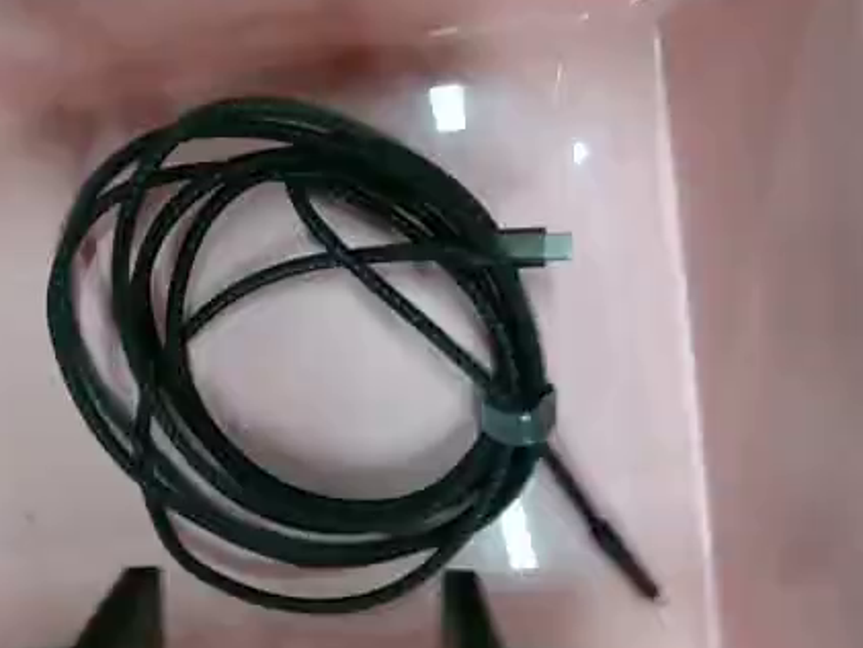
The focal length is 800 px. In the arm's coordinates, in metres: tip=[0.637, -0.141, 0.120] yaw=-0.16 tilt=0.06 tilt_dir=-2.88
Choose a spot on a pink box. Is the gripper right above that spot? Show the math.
Pink box: at (618, 35)
Going straight down, the gripper lands at: (345, 445)
Gap right in the picture ≈ 0.084 m
Gap up in the picture ≈ 0.129 m
Picture right, in the arm's axes = (cos(yaw), sin(yaw)) = (cos(-0.16), sin(-0.16)) = (0.987, -0.159)
Picture up, in the arm's axes = (-sin(yaw), cos(yaw)) = (0.159, 0.987)
Move = gap right · picture right + gap up · picture up = 0.084 · (0.987, -0.159) + 0.129 · (0.159, 0.987) = (0.103, 0.114) m
Goal = tip + move = (0.637, -0.141) + (0.103, 0.114) = (0.740, -0.027) m
Distance to move = √(0.103² + 0.114²) = 0.154 m
Lined up (within 0.02 m)? 0.154 ≥ 0.02, so no
